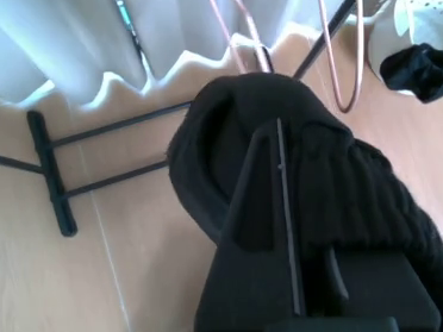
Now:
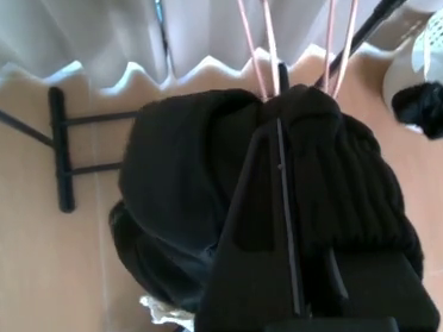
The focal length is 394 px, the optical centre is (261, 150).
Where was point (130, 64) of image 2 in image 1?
[106, 75]
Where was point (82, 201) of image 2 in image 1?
[83, 222]
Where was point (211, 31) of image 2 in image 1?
[183, 26]
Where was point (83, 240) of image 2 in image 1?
[92, 261]
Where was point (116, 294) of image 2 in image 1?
[134, 308]
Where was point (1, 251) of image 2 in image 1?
[10, 286]
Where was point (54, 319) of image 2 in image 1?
out of view
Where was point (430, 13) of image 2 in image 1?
out of view
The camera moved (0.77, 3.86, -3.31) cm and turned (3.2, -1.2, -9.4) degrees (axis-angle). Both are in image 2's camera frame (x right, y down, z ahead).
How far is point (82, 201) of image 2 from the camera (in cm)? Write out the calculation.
Match in image 1: (83, 222)
Lens distortion: small
With the camera's turn undone = (83, 222) rotated by (-3.2, 1.2, 9.4) degrees = (80, 215)
Disparity in y = 215 - 201 = 14 px
Pixels from centre = 215 - 150 = 65 px
Depth = (focal length * move down - pixels from centre * move ahead) / disparity = (394 * 3.86 - 65 * (-3.31)) / 14 = (1520.84 - (-215.15)) / 14 = 1735.99 / 14 = 124.0 cm
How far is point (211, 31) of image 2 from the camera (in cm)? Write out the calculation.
Match in image 1: (183, 26)
Lens distortion: small
With the camera's turn undone = (183, 26) rotated by (-3.2, 1.2, 9.4) degrees = (212, 40)
Disparity in y = 40 - 31 = 9 px, too small to triangulate
Depth: about 118.4 cm
